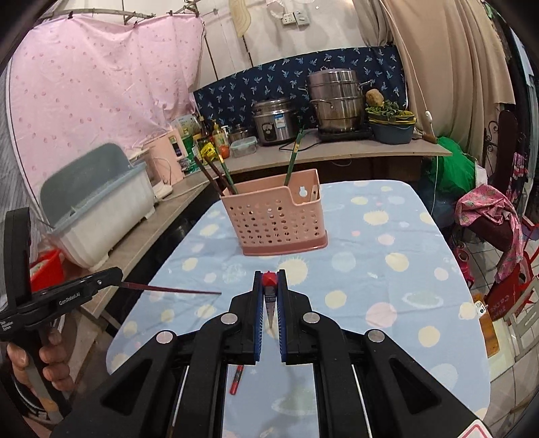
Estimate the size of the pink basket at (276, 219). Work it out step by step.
Actual size ≈ 17.8 cm
Edges: (232, 223), (321, 207)
Size in the image = √((321 - 232)² + (223 - 207)²) = 90 px
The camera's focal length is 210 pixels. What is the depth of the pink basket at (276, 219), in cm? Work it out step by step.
Distance = focal length × actual size / size in the image = 210 × 17.8 / 90 = 41.5 cm
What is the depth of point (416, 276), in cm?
28.5
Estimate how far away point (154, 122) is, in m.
0.947
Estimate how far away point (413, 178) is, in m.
0.842
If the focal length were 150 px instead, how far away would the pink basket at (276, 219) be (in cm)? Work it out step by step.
Distance = focal length × actual size / size in the image = 150 × 17.8 / 90 = 29.7 cm
